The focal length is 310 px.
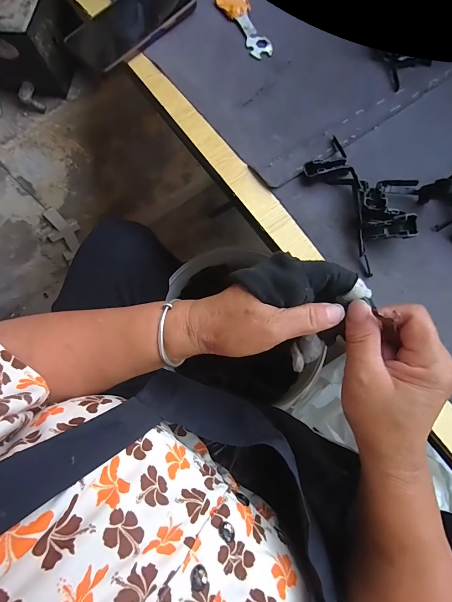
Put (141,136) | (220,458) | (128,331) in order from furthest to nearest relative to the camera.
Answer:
1. (141,136)
2. (220,458)
3. (128,331)

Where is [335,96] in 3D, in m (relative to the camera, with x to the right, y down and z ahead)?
(0.127, -0.238, 0.378)

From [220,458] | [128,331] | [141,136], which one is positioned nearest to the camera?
[128,331]

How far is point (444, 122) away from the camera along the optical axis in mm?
371

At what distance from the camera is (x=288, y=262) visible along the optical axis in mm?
229

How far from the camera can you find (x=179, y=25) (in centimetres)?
40.5

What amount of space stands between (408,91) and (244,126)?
0.197m

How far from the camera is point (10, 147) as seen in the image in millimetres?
504

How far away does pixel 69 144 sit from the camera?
1.845 feet

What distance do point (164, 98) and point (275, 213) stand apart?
0.199 meters

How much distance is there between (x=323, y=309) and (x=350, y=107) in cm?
28.3

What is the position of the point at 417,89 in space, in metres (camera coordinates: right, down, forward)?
(0.222, -0.245, 0.381)

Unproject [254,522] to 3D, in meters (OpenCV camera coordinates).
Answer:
(0.021, 0.171, 0.235)

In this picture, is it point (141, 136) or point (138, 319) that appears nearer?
point (138, 319)

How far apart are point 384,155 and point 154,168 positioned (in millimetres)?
506

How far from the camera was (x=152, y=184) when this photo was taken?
76.5 cm

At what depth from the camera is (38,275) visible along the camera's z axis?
2.535 feet

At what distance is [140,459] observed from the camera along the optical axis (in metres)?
0.208

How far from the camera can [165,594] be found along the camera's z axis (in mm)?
169

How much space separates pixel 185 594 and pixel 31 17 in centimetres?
62.1

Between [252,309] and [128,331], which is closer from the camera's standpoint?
[252,309]

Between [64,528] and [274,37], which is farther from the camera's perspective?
[274,37]

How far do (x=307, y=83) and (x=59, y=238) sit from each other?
591 millimetres
